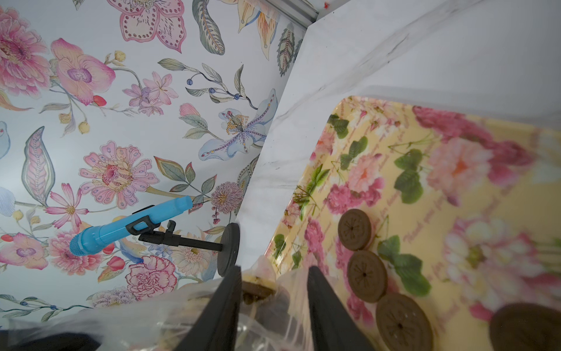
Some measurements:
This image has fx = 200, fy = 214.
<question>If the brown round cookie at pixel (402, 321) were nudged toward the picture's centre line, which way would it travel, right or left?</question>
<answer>left</answer>
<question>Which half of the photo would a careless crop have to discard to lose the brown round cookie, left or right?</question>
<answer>right</answer>
